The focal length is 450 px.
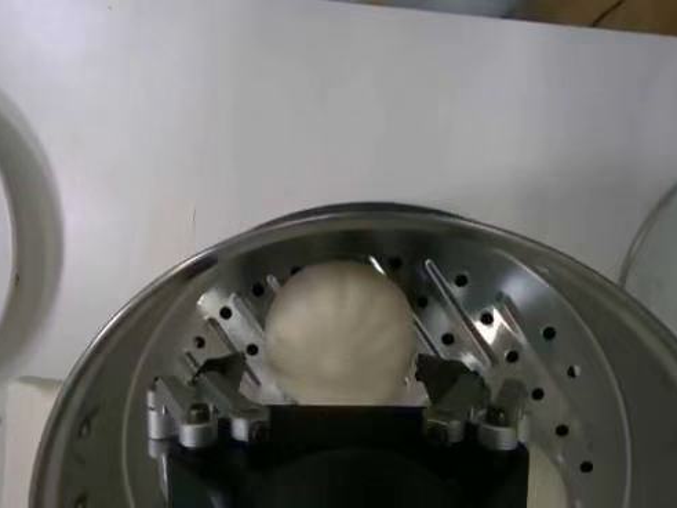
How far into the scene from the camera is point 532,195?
381 mm

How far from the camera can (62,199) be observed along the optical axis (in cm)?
38.5

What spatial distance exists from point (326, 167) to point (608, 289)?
0.254 m

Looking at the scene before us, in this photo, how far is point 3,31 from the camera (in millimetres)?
366

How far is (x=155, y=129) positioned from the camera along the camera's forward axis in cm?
37.6

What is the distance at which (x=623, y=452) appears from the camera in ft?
0.803

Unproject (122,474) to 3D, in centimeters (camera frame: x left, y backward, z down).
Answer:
(12.3, -24.6, 12.4)

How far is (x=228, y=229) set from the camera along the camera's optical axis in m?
0.387

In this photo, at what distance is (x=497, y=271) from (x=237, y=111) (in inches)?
9.86

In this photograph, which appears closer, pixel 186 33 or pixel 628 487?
pixel 628 487

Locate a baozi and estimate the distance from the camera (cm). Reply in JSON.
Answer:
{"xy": [338, 331], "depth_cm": 20.4}

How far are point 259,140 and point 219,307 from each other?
18.3cm

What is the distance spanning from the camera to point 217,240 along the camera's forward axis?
389 millimetres

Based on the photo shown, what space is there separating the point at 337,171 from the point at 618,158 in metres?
0.227

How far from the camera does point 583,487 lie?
25.4 cm

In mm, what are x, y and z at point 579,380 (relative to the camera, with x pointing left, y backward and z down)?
(-128, -247, 67)

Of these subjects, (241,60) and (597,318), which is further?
(241,60)
